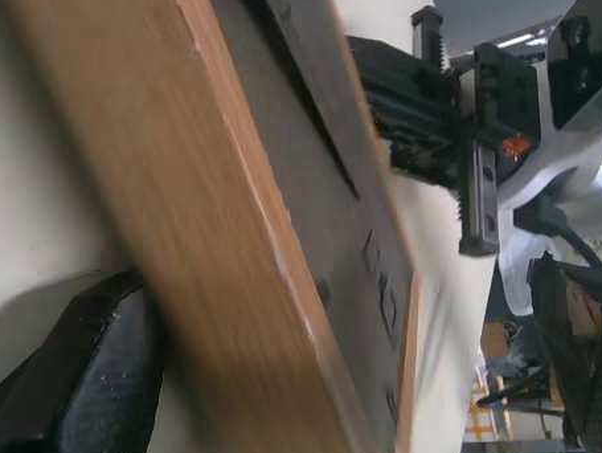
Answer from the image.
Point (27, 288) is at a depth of 0.08 m.
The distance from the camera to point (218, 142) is 0.07 m.
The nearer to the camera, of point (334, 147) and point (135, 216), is point (135, 216).
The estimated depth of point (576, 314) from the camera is 0.08 m.
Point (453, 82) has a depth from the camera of 0.21 m.
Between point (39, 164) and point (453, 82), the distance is 0.17 m.
